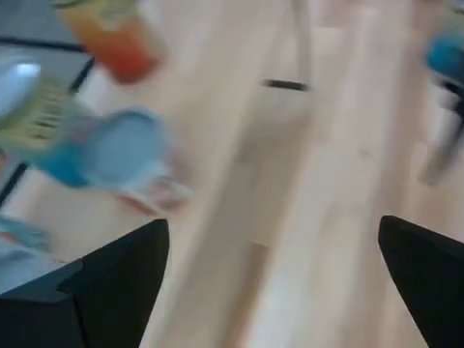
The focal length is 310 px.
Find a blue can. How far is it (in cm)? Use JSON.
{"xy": [11, 104], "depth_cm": 19.4}
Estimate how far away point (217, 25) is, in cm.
33.1
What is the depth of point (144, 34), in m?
0.292
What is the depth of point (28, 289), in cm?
6.0
